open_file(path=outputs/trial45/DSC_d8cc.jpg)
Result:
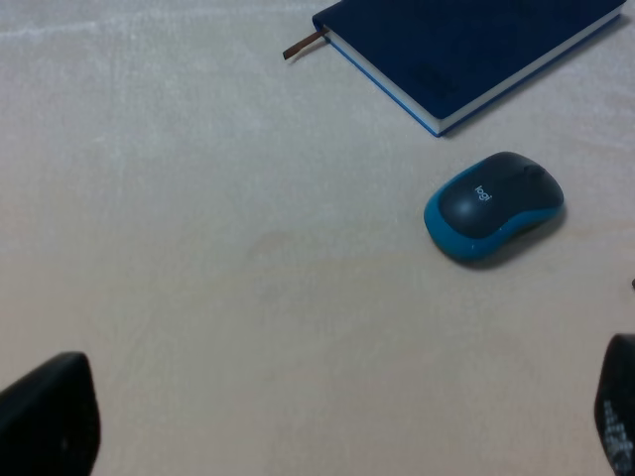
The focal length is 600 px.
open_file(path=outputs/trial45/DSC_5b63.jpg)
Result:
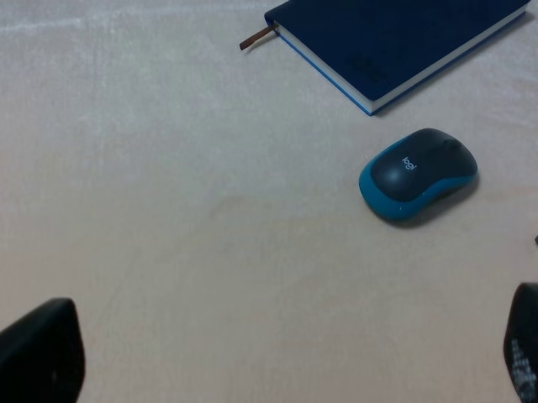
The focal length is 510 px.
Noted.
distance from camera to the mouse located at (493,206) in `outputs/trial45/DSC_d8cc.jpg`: 15 inches.
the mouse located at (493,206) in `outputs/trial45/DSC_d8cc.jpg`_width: 2 inches.
